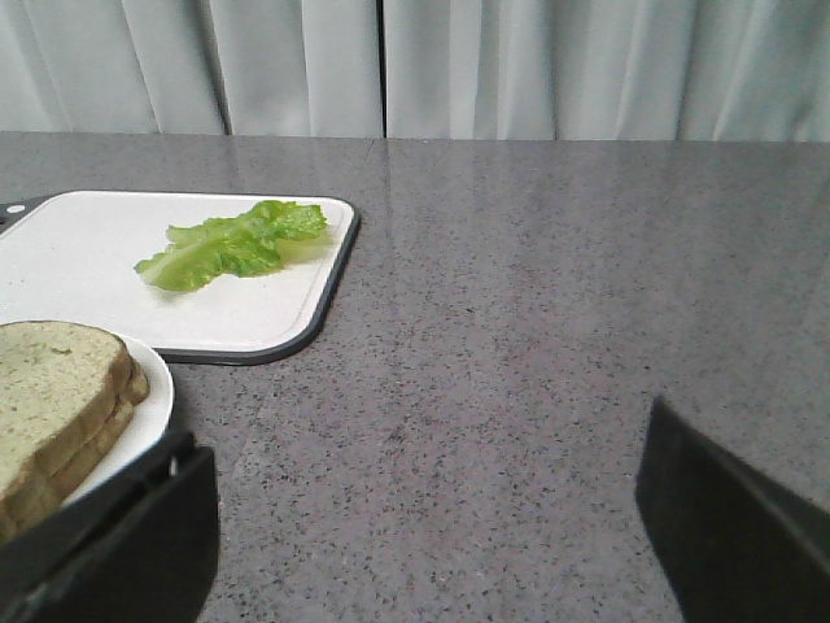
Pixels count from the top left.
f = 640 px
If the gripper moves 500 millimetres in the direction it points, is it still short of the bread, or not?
no
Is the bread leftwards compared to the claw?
yes
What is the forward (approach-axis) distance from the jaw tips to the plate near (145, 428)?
213 millimetres
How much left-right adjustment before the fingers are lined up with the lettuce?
left: 143 millimetres
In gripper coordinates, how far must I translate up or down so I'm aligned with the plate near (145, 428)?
down: 125 millimetres
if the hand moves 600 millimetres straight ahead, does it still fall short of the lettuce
no
